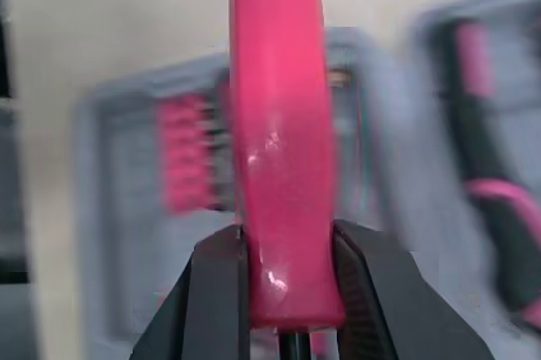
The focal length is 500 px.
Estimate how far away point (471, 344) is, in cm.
6.3
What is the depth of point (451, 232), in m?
0.163
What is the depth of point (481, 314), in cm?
15.6
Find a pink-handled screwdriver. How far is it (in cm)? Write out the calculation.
Pixel: (276, 114)
Edges: (243, 221), (332, 213)
Span in the image = sqrt((332 - 243)**2 + (221 - 213)**2) = 89 px
True span ~ 1.6 cm
Depth = focal length * true span / span in the image = 500 * 1.6 / 89 = 9.0 cm
